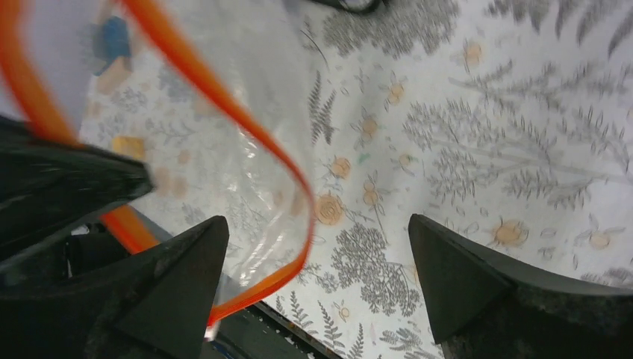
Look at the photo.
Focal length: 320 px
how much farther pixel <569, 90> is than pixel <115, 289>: 13.5 centimeters
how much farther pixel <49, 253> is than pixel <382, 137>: 8.1 centimeters
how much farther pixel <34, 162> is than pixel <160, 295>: 4.0 centimeters
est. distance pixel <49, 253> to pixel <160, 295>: 36.6 centimeters
